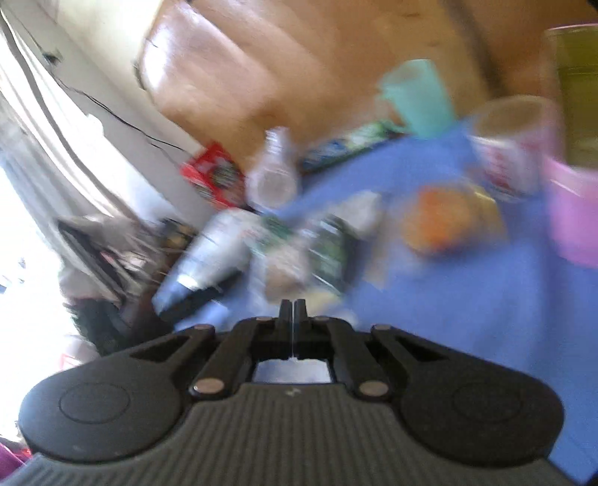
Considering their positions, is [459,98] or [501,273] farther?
[459,98]

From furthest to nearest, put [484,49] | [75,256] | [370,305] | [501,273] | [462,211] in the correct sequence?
[75,256] → [484,49] → [370,305] → [462,211] → [501,273]

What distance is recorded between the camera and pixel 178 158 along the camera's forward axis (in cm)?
87.2

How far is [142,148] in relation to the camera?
0.796m

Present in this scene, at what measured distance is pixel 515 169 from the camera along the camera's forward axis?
0.572 feet

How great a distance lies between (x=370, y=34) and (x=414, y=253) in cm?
38.3

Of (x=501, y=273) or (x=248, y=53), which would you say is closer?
(x=501, y=273)

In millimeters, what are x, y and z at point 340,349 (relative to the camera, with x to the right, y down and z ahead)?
(13, 32, 72)

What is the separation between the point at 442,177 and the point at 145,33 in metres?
0.756

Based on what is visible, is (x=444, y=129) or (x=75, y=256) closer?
(x=444, y=129)

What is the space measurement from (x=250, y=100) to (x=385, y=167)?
383 mm

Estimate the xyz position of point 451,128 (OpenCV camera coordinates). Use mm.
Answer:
(230, -155, 328)

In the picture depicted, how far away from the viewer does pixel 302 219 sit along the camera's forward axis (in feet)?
1.448

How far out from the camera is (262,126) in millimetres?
638

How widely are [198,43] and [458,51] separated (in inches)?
21.06

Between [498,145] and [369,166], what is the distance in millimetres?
250

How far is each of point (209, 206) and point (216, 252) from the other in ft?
1.922

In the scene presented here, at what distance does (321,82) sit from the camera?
1.581ft

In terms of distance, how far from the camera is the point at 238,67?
0.520 meters

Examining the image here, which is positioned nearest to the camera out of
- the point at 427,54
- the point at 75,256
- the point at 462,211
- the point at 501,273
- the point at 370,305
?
the point at 501,273

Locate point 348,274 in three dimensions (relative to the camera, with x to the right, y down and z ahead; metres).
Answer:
(0.054, 0.037, 0.262)

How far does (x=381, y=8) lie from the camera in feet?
1.029

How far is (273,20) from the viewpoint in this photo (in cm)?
40.2
